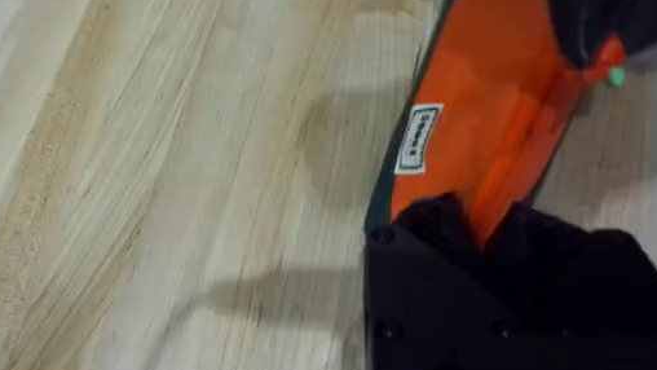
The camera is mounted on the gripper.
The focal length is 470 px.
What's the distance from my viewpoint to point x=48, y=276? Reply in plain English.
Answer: 27.8 cm or so.
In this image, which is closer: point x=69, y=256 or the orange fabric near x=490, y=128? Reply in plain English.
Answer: Pretty sure it's the orange fabric near x=490, y=128.
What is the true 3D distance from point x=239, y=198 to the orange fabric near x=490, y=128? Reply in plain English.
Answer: approx 15.3 cm
